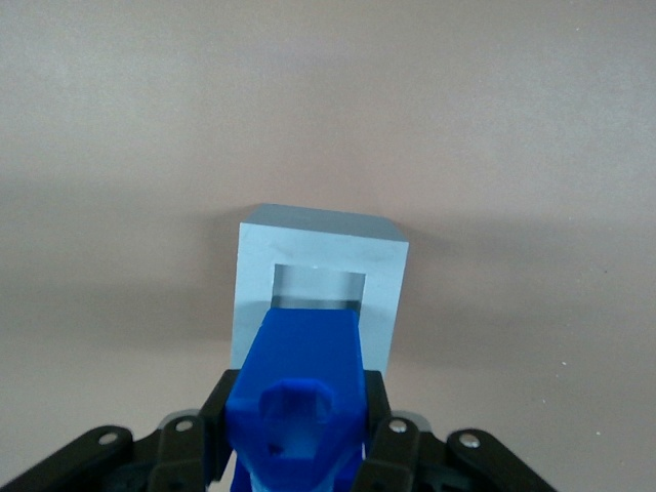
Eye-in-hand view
**How far away from the viewer does pixel x=123, y=151 sit? A rough figure will do.**
11 inches

**Report the depth value at pixel x=563, y=468. A rough figure will do.**
14 inches

**Pixel x=42, y=81 is how far from the camera? A rough figure will do.**
10 inches

**Give me the range from the camera to pixel x=128, y=25. A rough figure will do.**
10 inches

**I want to know how far pixel x=95, y=232 is from the camera. A rough figure will do.**
11 inches

**Depth of pixel x=428, y=314 from the viewer? A rough figure will do.**
12 inches

**Tell me how far it is between pixel x=95, y=232 and pixel x=563, y=468. A rough figure will do.**
17 inches

**Checking: how far is pixel x=127, y=23 from my camera right now? A rough figure will do.**
10 inches

